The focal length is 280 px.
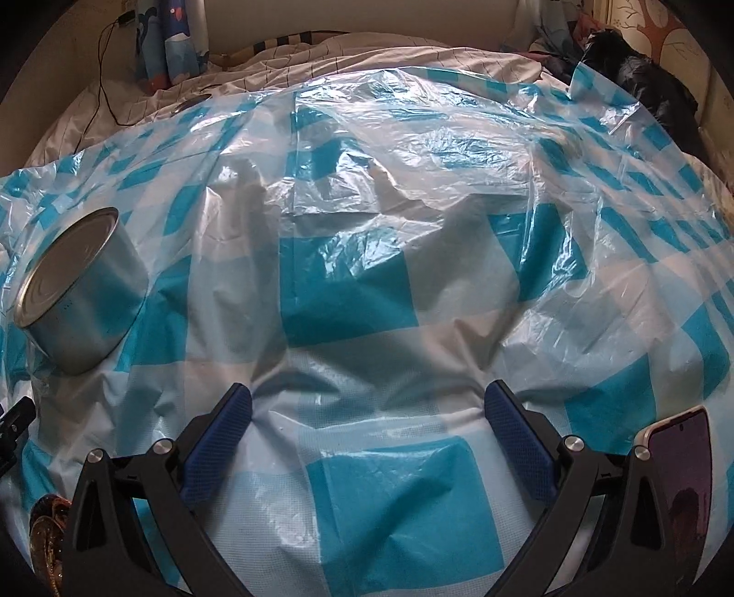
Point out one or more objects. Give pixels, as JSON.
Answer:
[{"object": "black cable", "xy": [100, 79]}, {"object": "white checked bedsheet", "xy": [320, 60]}, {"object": "blue patterned curtain", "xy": [171, 36]}, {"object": "phone", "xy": [683, 487]}]

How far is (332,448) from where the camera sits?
84 millimetres

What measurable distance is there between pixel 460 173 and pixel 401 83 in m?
0.305

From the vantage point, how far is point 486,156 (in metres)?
0.182

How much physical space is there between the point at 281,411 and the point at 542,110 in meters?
0.622

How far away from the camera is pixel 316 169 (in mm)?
168

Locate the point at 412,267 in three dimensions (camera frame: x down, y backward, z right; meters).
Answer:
(-0.018, -0.122, 0.020)

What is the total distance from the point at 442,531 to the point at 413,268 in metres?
0.103

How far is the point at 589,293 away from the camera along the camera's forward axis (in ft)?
0.380

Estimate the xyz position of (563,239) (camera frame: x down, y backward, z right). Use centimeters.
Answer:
(-4.1, -13.7, 11.7)

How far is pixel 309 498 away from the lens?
72 millimetres

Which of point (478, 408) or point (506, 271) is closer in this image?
point (478, 408)

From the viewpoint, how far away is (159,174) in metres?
0.217

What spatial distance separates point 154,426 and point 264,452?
2.26 inches

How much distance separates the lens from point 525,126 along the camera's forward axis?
0.241 metres

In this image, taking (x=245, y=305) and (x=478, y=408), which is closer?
(x=478, y=408)

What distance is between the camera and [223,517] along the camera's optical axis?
2.55 inches

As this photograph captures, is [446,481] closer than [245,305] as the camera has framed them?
Yes
